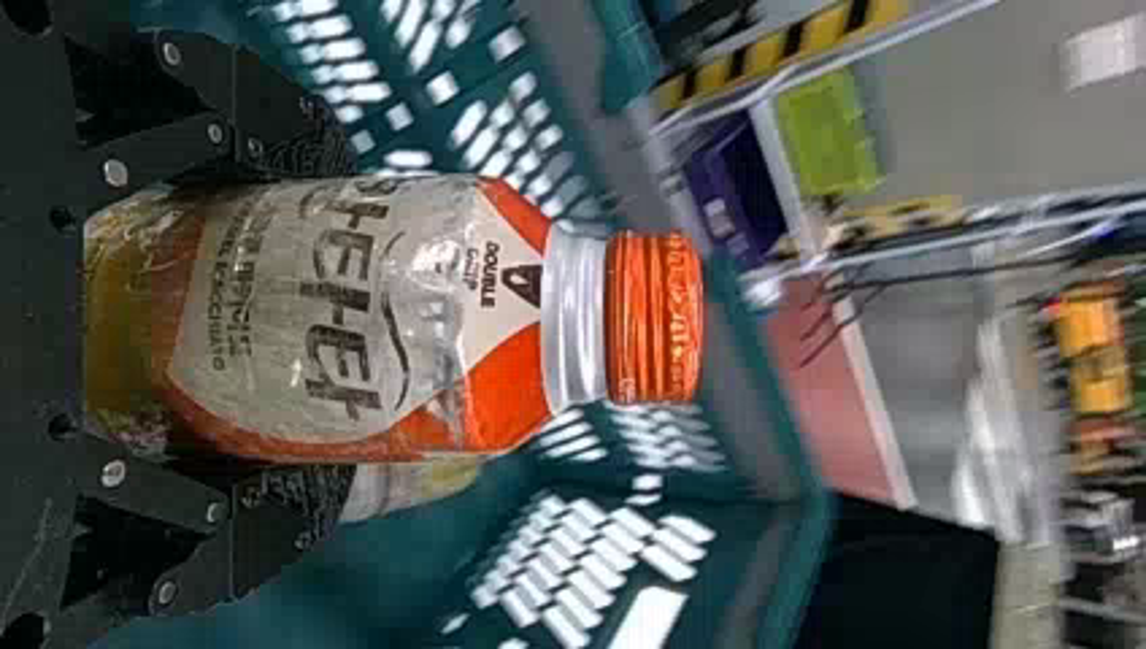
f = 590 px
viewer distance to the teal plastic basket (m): 0.367
